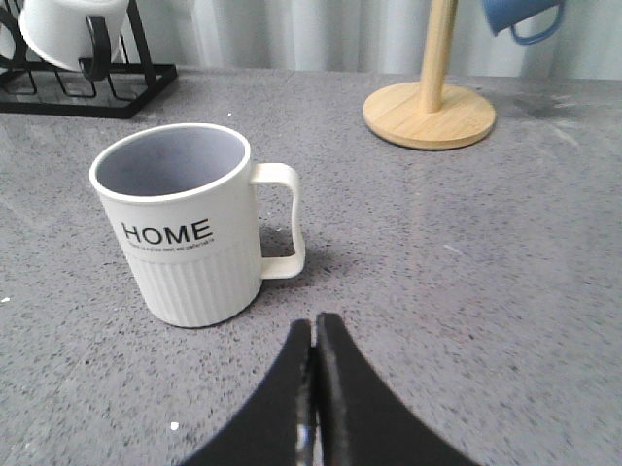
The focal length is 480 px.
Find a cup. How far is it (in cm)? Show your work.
Location: (173, 184)
Edge pixels: (170, 125), (250, 302)
Span in pixels = sqrt((250 - 170)^2 + (302 - 125)^2) = 194 px
Physical span: about 11.6 cm
Depth = focal length * physical span / span in pixels = 480 * 11.6 / 194 = 28.7 cm
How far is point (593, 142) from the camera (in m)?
0.440
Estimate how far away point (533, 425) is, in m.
0.229
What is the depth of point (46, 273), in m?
0.330
